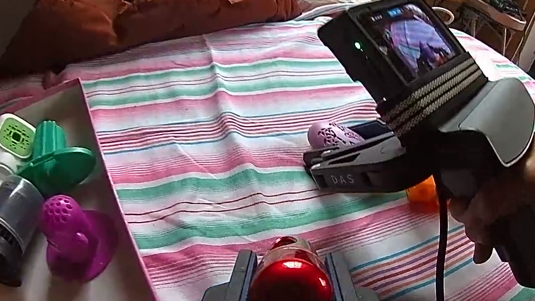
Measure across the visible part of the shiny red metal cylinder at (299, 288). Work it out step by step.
Real size ≈ 2.5 cm
Endpoints: (250, 288), (333, 288)
Size in the image = 333 - 250 = 83 px
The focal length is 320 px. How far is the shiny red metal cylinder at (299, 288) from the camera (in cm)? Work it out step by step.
Depth = focal length × real size / size in the image = 320 × 2.5 / 83 = 9.6 cm
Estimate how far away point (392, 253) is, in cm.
22.3
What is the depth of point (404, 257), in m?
0.222
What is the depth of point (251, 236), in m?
0.219
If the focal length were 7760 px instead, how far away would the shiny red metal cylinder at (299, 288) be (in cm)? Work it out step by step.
Depth = focal length × real size / size in the image = 7760 × 2.5 / 83 = 233.7 cm
